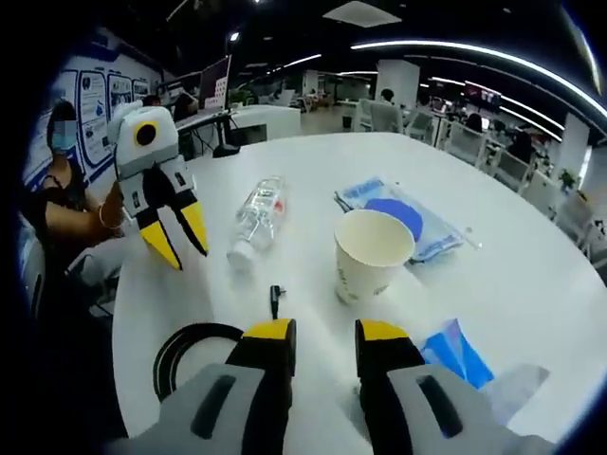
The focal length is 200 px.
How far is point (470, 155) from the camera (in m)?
1.843
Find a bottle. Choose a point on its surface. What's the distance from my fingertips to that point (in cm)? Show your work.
Where the fingertips would meet: at (340, 313), depth: about 12.8 cm
Bottle: at (259, 223), depth: about 24.4 cm
Ahead = object depth - fingertip depth = 24.4 - 12.8 = 11.6 cm
Right of the fingertips: about -9.2 cm
Down from the fingertips: about -6.5 cm
Total distance = sqrt(ahead^2 + right^2 + down^2) = sqrt(11.6^2 + (-9.2)^2 + (-6.5)^2) = 16.2 cm
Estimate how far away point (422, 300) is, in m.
0.209
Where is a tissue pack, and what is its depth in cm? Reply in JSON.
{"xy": [455, 354], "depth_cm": 10.3}
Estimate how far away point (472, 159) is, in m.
1.847
